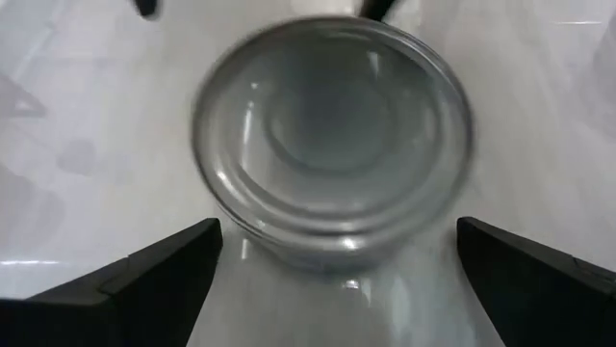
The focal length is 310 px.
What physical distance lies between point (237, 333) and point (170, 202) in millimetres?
52

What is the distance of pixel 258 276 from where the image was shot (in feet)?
0.332

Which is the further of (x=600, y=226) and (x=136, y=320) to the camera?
(x=600, y=226)

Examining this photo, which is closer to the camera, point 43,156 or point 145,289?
point 145,289

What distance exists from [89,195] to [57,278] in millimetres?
30

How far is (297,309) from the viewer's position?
96mm

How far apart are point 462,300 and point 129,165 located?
129 mm

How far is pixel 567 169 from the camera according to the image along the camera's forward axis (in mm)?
111

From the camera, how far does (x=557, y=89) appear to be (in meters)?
0.126

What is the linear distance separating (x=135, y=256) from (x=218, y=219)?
0.124ft

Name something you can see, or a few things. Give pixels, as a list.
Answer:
- silver-lidded tin [333, 134]

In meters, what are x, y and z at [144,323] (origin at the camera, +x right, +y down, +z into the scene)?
(-0.036, 0.031, 0.066)

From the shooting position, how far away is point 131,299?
0.203 ft

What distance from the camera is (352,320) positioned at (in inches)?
3.71

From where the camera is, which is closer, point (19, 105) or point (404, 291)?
point (404, 291)

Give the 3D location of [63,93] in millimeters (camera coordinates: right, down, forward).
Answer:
(-110, -37, 137)

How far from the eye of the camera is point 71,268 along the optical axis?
10.6 centimetres

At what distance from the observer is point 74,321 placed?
0.160ft
